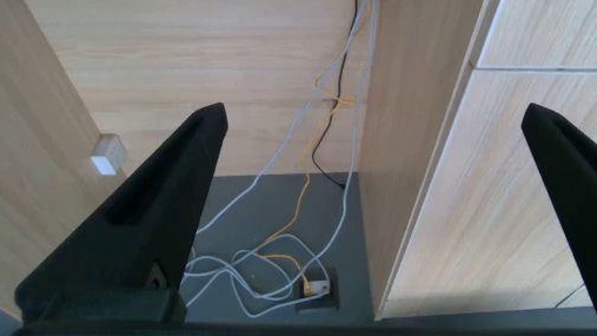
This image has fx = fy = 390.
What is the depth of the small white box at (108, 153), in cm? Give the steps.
Actual span ≈ 10.5 cm
Opposite edges: (100, 171), (118, 135)
Apparent span = √((118 − 100)² + (171 − 135)²) = 40 px
Distance = focal length × actual span ÷ apparent span = 390 × 10.5 ÷ 40 = 102.4 cm
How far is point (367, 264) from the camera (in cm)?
109.8
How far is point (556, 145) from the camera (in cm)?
12.0
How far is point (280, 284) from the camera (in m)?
1.057
